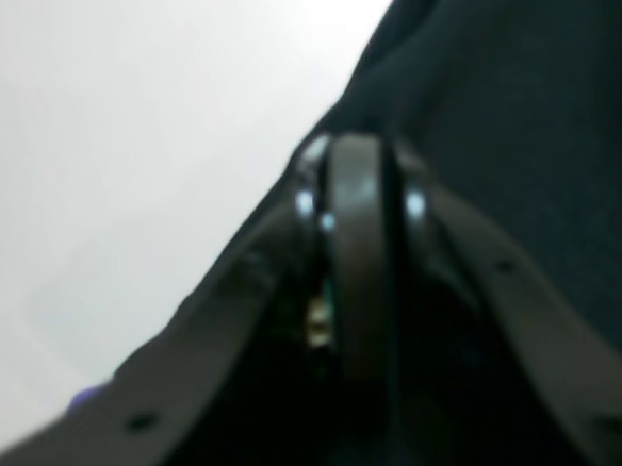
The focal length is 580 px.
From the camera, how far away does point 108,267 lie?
203mm

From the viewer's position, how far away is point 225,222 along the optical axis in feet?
0.650

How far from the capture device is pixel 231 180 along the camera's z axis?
198mm

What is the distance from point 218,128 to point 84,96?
4.7 cm

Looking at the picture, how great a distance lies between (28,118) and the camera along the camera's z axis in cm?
20.9

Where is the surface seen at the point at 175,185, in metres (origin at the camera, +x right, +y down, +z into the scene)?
(-0.044, -0.016, 0.200)

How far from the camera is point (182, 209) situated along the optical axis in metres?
0.200

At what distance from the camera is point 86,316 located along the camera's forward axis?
20.3cm

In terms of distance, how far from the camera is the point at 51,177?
8.16 inches

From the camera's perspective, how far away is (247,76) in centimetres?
19.7

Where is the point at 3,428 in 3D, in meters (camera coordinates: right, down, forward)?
(-0.100, 0.064, 0.206)

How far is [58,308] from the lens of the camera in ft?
0.672

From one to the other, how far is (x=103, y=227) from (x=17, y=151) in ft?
0.131

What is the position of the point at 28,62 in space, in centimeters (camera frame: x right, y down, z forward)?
(-9.4, -5.8, 20.9)
